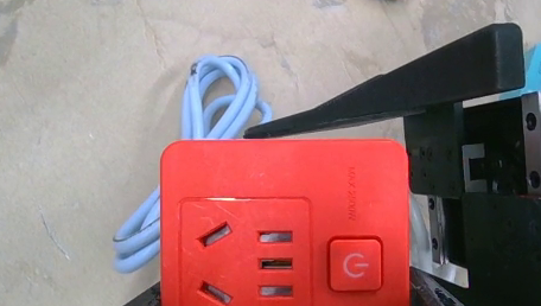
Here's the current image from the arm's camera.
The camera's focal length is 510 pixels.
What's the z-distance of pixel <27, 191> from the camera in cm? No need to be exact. 31
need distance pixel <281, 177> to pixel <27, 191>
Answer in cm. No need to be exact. 24
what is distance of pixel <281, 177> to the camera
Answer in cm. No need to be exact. 12
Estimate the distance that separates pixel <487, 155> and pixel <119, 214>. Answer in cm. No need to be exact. 22
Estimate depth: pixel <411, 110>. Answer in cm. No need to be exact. 19
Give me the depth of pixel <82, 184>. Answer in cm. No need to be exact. 32
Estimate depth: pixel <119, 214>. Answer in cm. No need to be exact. 33
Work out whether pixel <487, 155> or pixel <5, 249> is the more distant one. pixel <5, 249>
